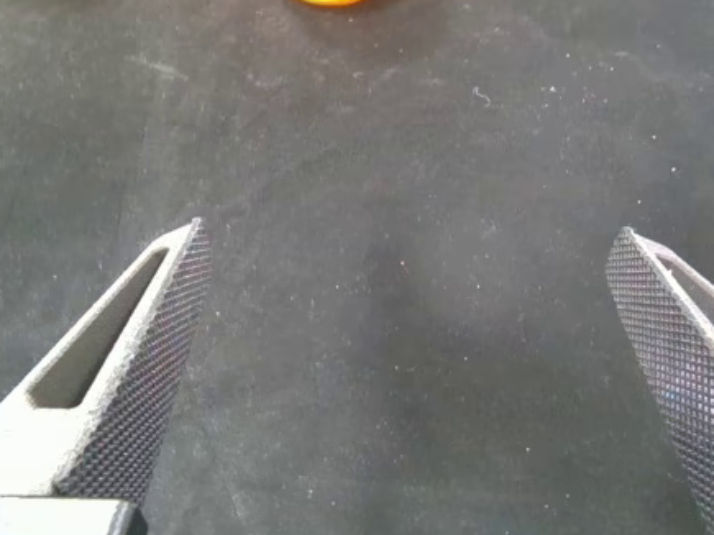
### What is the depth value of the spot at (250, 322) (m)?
0.205

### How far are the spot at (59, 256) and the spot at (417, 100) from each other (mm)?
166

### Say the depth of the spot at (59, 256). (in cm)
21.5

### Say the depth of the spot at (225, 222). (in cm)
22.0

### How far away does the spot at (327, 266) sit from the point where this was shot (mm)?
213

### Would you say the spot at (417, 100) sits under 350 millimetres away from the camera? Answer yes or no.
yes

